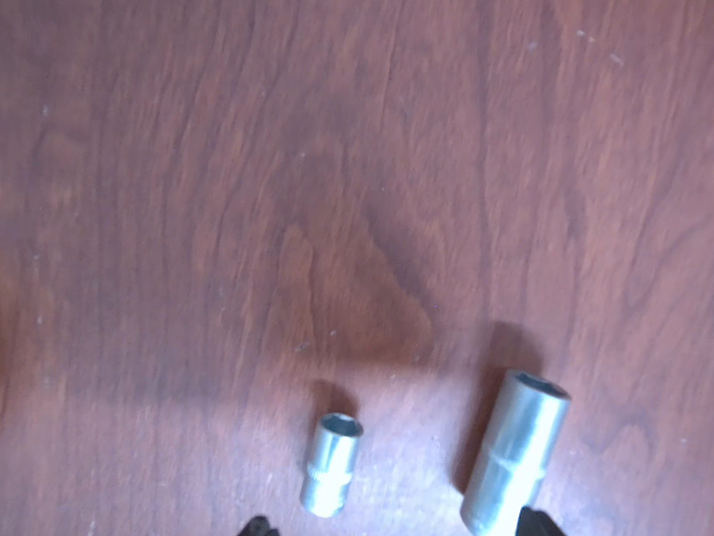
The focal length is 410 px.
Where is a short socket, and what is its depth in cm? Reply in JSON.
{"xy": [331, 456], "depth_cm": 11.5}
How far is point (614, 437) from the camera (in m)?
0.140
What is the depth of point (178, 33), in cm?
10.5
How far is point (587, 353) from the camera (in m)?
0.134
